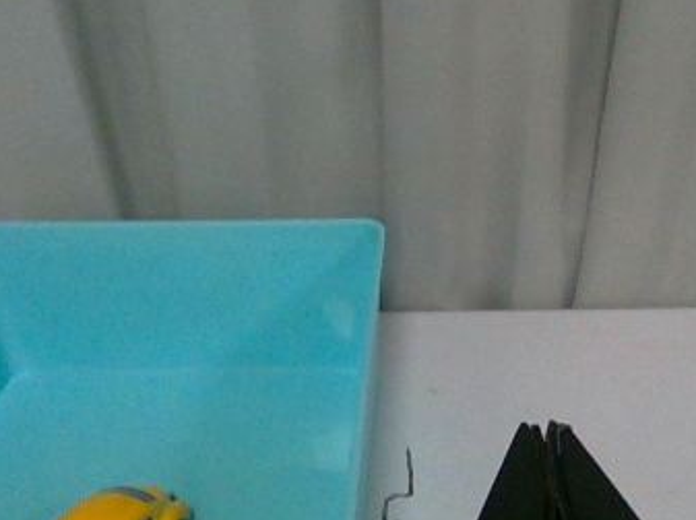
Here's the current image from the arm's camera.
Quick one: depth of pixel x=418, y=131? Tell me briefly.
Pixel x=418, y=131 has a depth from the camera of 46.5 centimeters.

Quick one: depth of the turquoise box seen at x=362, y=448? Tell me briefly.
The distance between the lens and the turquoise box seen at x=362, y=448 is 32.5 centimeters.

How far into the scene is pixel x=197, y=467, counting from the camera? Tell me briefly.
The camera is separated from pixel x=197, y=467 by 44.6 centimeters.

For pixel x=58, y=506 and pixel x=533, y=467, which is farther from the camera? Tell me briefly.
As for pixel x=58, y=506 and pixel x=533, y=467, the farther away is pixel x=58, y=506.

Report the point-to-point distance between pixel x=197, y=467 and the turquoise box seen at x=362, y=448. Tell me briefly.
A string stretched from pixel x=197, y=467 to the turquoise box seen at x=362, y=448 would measure 15.1 centimeters.

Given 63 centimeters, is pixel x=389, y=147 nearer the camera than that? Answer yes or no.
Yes.

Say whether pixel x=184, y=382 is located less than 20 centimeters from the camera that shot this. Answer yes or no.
No.

